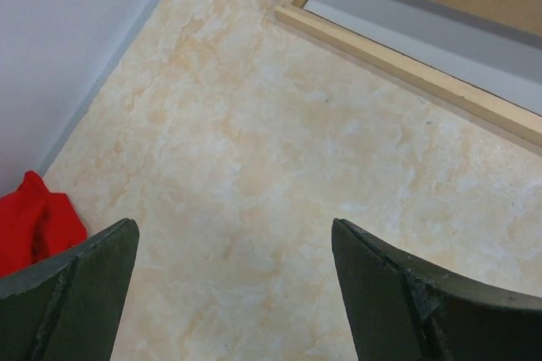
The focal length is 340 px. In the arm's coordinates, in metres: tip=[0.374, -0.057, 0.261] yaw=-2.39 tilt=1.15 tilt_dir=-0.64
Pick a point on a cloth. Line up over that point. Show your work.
Cloth: at (25, 227)
Where the gripper would land: (318, 252)
Offset right in the picture: about -0.356 m
Offset up in the picture: about 0.034 m
Picture right, in the arm's axes = (cos(yaw), sin(yaw)) = (cos(-2.39), sin(-2.39)) = (-0.731, -0.683)
Picture up, in the arm's axes = (-sin(yaw), cos(yaw)) = (0.683, -0.731)
Move = offset right * picture right + offset up * picture up = -0.356 * (-0.731, -0.683) + 0.034 * (0.683, -0.731) = (0.283, 0.218) m
Goal = tip + move = (0.374, -0.057) + (0.283, 0.218) = (0.657, 0.161) m
Length of the move = sqrt(0.283^2 + 0.218^2) = 0.357 m
Lined up already (within 0.02 m)? 0.357 >= 0.02, so no
